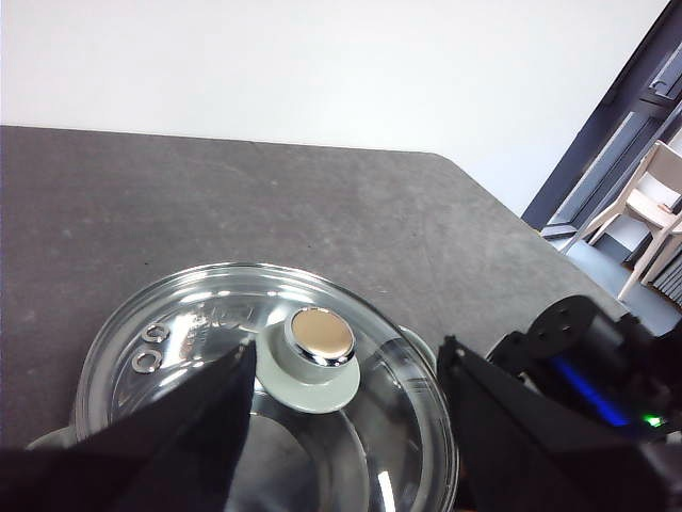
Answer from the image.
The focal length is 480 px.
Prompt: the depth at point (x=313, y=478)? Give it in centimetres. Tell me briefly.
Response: Seen from the camera, point (x=313, y=478) lies at a depth of 38.6 cm.

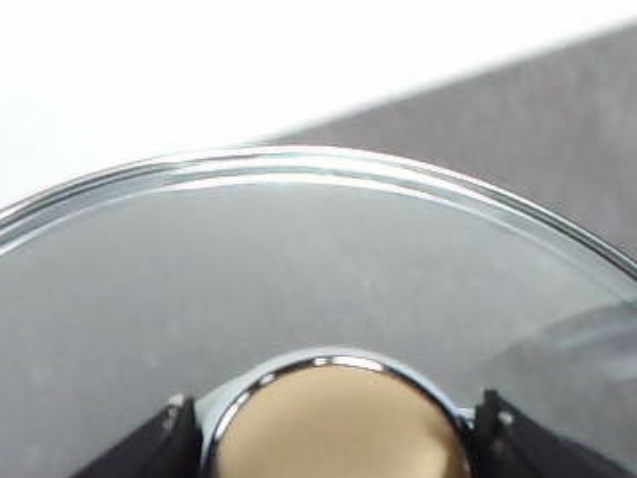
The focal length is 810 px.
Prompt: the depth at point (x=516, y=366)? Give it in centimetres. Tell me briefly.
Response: Seen from the camera, point (x=516, y=366) lies at a depth of 19.0 cm.

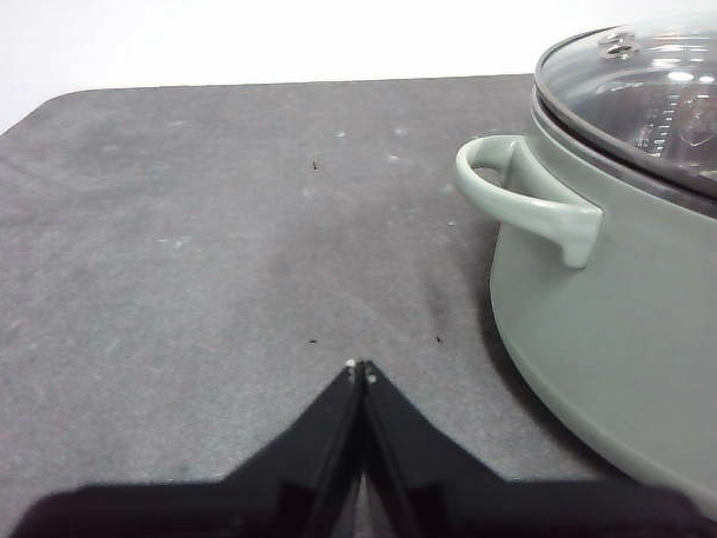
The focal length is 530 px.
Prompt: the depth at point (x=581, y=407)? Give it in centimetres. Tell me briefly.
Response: Seen from the camera, point (x=581, y=407) lies at a depth of 21.9 cm.

